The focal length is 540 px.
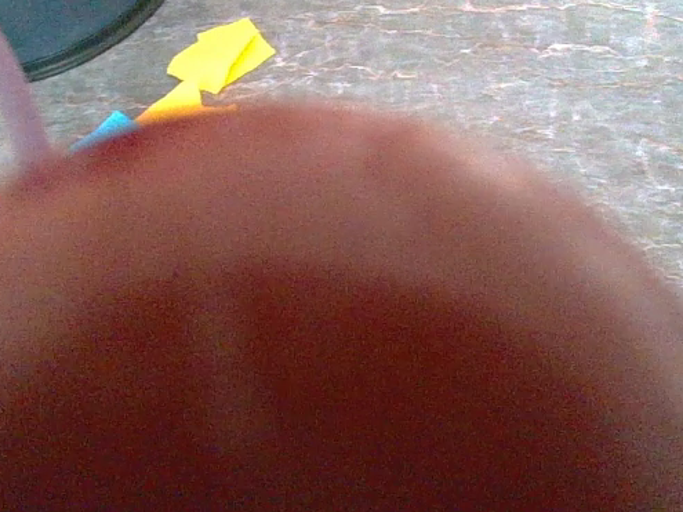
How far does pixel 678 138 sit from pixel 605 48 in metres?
0.075

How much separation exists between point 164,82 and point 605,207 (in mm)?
293

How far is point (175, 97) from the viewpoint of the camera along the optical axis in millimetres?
358

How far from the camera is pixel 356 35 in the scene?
0.361 metres

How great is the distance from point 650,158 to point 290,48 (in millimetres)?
232

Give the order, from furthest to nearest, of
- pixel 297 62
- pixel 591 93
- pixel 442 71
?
1. pixel 297 62
2. pixel 442 71
3. pixel 591 93

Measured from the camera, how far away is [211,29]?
39.1 centimetres

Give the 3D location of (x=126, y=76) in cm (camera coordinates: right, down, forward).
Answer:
(-15.7, -13.0, 38.2)

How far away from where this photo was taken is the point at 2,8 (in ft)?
1.156

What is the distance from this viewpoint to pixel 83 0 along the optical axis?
0.370 meters

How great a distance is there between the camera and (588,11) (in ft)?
1.102

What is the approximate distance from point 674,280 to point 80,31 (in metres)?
0.409

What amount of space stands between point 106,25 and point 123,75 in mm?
44

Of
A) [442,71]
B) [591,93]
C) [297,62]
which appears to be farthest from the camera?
[297,62]

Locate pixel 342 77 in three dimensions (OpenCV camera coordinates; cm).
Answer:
(0.1, -11.5, 34.4)

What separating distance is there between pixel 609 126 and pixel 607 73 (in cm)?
3.9

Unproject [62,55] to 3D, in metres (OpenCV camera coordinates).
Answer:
(-0.208, -0.150, 0.390)

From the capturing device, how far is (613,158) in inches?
11.16

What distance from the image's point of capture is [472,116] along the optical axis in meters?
0.312

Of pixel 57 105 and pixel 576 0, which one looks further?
pixel 57 105

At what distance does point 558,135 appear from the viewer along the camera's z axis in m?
0.295

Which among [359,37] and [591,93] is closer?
[591,93]

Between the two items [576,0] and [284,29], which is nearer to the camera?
[576,0]
